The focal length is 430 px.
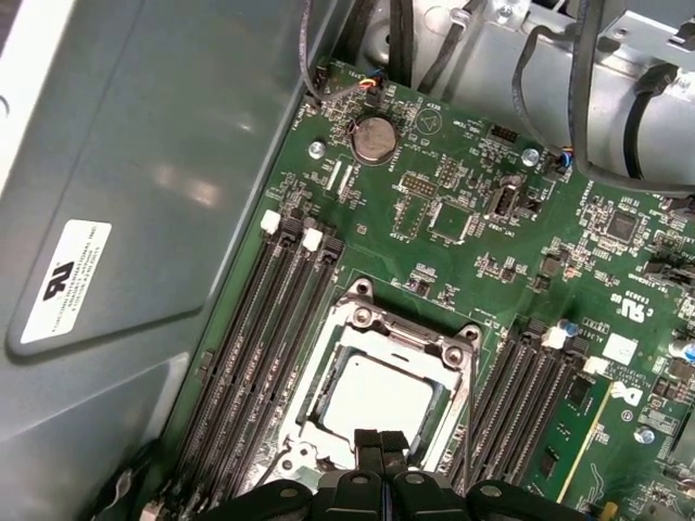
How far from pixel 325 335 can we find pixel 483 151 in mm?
115

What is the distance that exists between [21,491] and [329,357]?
0.397 feet

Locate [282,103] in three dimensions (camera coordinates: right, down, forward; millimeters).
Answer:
(-29, -73, 193)

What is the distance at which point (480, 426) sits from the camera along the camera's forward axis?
0.201 meters

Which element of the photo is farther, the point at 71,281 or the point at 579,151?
the point at 579,151

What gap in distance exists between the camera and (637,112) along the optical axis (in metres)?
0.200

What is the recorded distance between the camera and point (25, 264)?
86 millimetres

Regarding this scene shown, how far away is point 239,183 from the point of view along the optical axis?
0.183 m

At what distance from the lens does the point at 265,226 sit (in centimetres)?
19.1

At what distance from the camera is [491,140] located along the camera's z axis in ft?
0.662

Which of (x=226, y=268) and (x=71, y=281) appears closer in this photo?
(x=71, y=281)

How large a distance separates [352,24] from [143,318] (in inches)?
6.91

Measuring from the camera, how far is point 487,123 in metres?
0.202

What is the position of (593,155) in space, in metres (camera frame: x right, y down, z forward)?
(0.122, -0.055, 0.212)

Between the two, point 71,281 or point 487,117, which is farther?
point 487,117

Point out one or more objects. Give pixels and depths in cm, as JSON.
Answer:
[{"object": "green board", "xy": [457, 270], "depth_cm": 20.3}, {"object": "cover", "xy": [411, 339], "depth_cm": 19.9}]

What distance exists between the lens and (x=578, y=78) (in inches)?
5.59

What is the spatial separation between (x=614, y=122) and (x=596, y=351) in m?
0.113
